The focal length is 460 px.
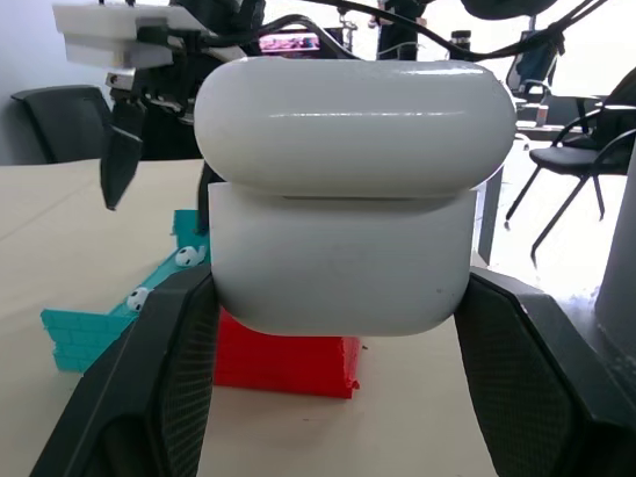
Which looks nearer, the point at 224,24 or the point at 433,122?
the point at 433,122

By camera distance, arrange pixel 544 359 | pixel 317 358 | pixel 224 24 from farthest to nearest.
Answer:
pixel 224 24 > pixel 317 358 > pixel 544 359

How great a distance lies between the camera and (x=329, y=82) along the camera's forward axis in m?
0.074

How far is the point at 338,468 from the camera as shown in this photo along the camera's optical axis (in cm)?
19.5

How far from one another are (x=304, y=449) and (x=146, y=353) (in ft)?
0.535

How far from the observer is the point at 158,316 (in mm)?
71

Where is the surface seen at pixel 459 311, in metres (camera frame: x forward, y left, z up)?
(0.094, -0.029, -0.015)

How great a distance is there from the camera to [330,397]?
0.233 m

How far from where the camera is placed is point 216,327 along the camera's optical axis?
0.296ft

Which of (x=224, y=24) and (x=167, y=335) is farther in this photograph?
(x=224, y=24)

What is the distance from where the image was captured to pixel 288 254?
3.27 inches

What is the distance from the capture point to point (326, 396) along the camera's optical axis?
236mm

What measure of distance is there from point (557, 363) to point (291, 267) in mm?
45

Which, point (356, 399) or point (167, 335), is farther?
point (356, 399)

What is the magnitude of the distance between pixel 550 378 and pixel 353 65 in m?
0.056

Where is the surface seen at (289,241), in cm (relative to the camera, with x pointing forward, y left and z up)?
(8.3, 0.5, -0.1)

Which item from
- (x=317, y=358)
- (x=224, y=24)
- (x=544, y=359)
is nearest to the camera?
(x=544, y=359)

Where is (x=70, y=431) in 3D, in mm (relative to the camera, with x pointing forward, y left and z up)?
(57, 32, -25)

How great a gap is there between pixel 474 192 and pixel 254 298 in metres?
0.045

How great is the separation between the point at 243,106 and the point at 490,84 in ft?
0.131

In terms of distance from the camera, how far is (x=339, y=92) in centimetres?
7.3

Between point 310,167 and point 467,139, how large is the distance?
2.5 cm

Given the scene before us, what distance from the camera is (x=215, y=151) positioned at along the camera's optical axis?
0.076m
